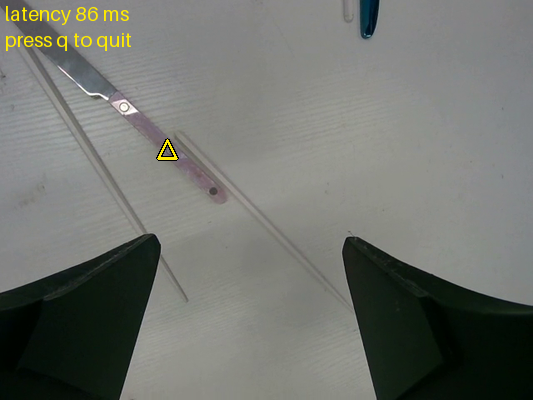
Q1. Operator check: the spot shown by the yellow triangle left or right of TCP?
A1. Left.

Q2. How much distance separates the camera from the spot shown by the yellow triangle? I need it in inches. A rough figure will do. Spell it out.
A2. Ten inches.

